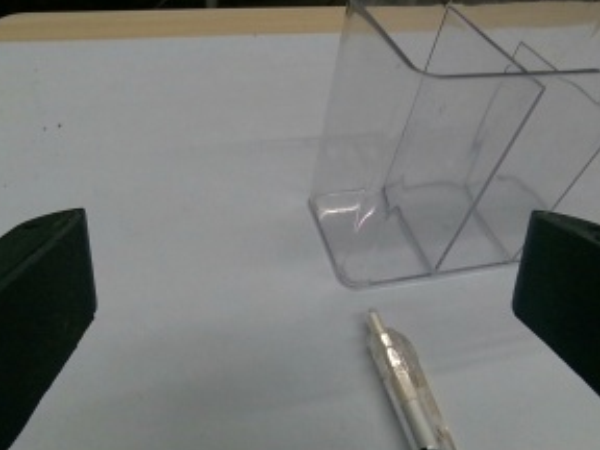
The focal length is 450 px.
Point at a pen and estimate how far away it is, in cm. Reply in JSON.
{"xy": [396, 359], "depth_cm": 17.1}
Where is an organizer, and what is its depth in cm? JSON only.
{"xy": [509, 111], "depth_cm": 14.9}
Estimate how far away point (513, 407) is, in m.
0.168
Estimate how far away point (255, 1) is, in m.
1.903
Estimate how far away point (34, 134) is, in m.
0.250
